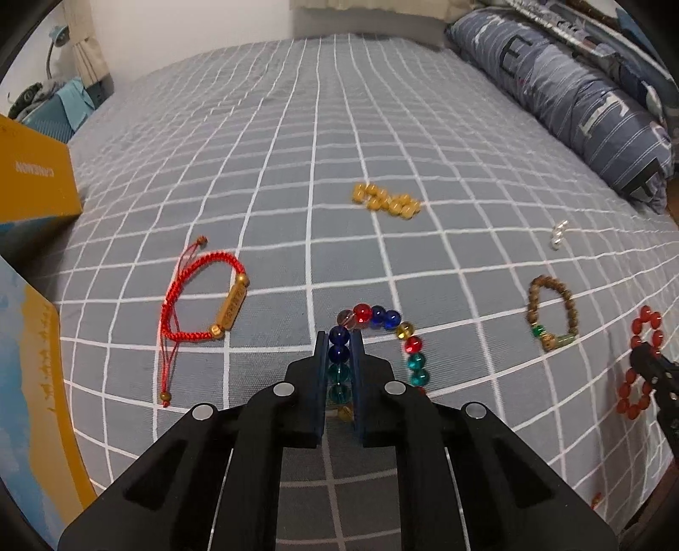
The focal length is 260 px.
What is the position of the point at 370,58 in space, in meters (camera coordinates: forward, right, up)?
(0.545, 0.094, 0.630)

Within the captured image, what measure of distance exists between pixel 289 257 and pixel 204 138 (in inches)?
10.86

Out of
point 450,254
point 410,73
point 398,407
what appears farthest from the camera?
point 410,73

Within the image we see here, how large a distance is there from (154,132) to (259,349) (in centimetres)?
48.9

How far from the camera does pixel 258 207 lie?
20.1 centimetres

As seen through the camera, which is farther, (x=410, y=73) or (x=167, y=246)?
(x=410, y=73)

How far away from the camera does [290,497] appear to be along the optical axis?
9.3cm

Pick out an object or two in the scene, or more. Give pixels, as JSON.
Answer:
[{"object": "multicoloured glass bead bracelet", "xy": [407, 339]}]

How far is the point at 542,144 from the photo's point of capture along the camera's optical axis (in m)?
0.340

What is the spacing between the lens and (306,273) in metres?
0.163

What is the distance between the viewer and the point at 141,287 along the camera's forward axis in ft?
0.511

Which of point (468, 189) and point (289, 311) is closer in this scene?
point (289, 311)

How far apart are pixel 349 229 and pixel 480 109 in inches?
19.12

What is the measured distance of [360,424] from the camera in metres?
0.069

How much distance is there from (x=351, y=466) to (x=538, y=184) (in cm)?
35.4

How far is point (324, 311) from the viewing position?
148 millimetres

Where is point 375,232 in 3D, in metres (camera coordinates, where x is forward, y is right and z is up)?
(0.184, 0.027, 0.032)

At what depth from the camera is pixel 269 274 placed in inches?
6.40
